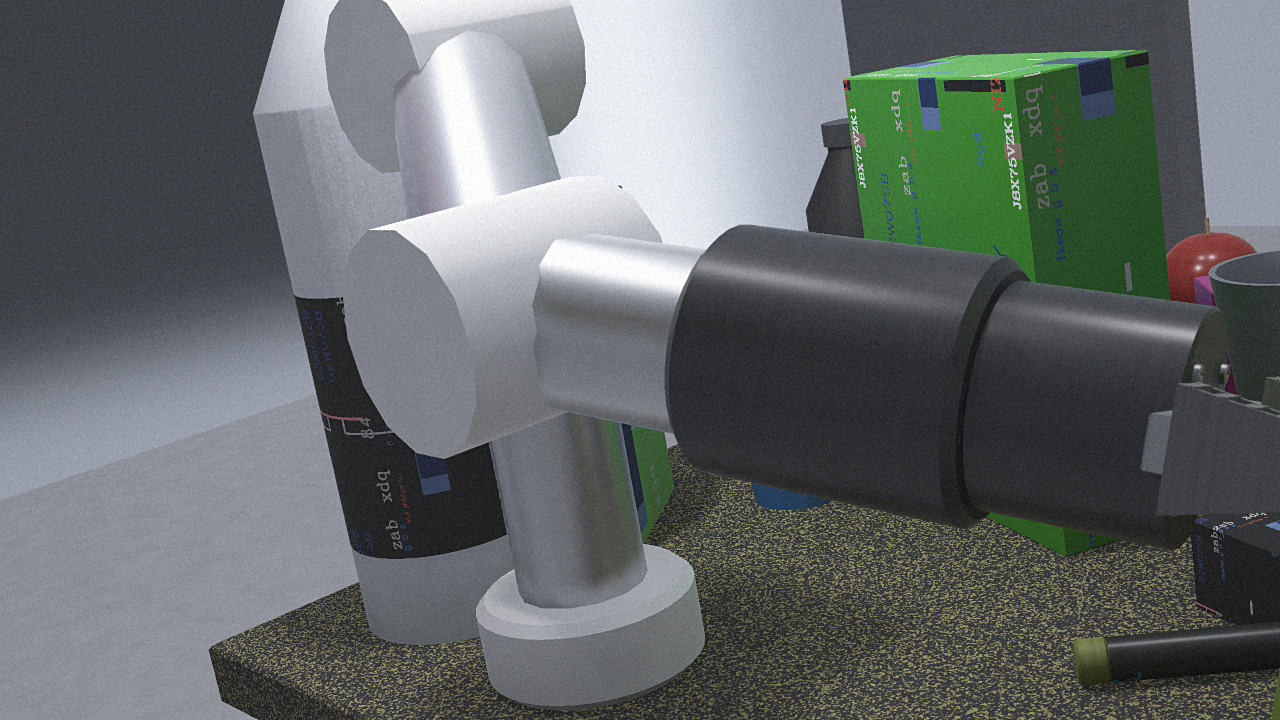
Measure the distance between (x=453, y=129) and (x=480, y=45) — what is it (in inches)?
2.37

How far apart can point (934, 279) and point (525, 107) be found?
0.20 meters

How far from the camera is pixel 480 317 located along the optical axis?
0.41m

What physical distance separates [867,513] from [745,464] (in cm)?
35.1

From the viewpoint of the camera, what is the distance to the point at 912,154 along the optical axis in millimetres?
680

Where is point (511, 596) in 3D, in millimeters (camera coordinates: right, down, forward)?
(-50, 93, 605)

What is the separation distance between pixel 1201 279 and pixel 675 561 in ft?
1.21

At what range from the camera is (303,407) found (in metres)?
5.21

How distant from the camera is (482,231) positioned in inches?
16.54

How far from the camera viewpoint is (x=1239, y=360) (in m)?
0.72

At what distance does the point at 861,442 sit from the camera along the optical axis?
36.2 centimetres

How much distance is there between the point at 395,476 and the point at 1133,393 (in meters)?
0.38

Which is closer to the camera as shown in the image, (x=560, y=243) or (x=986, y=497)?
(x=986, y=497)

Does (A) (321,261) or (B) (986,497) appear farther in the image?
(A) (321,261)

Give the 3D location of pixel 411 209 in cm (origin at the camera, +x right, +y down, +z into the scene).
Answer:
(-7.1, -4.7, 48.0)

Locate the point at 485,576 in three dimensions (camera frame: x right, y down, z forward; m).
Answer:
(-0.066, 0.093, 0.658)

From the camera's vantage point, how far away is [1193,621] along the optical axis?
563 millimetres

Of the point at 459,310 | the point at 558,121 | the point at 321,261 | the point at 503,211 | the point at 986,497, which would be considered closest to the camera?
the point at 986,497

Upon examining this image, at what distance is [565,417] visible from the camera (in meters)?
0.57

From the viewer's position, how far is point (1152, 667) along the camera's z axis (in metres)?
0.52

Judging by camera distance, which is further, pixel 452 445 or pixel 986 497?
pixel 452 445

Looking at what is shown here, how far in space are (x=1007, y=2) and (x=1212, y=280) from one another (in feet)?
8.30

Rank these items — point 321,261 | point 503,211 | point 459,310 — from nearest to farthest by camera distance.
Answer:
point 459,310
point 503,211
point 321,261
